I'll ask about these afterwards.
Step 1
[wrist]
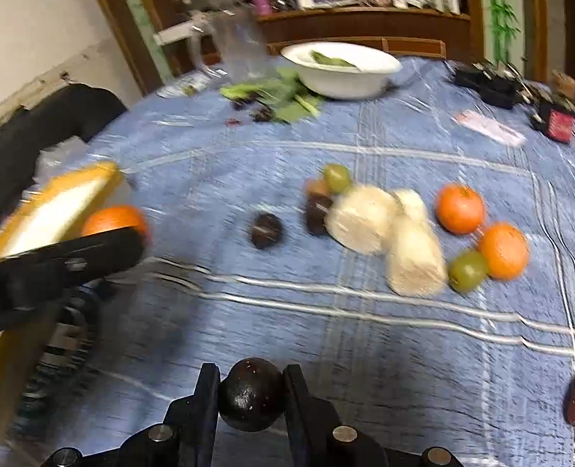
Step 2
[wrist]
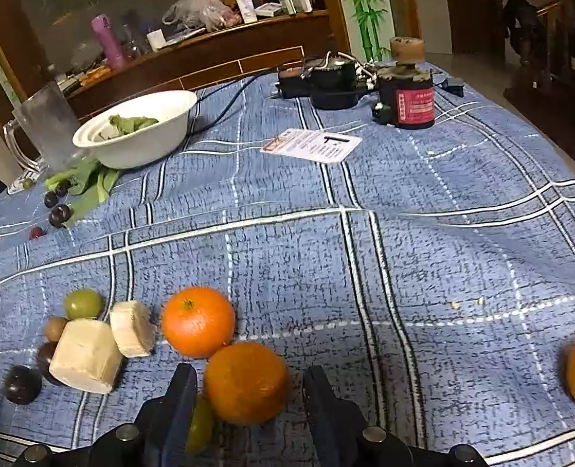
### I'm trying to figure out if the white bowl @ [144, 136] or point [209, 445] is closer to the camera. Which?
Point [209, 445]

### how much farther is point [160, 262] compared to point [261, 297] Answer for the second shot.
Approximately 2.9 centimetres

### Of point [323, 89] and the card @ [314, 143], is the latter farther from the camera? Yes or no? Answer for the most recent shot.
No

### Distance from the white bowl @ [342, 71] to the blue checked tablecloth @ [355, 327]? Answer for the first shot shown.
Approximately 30.0 centimetres

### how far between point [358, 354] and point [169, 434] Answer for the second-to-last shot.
Approximately 11.1 centimetres

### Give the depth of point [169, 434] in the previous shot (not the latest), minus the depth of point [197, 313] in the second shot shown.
-7.2 centimetres

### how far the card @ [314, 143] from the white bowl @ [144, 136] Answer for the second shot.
Approximately 16.8 centimetres

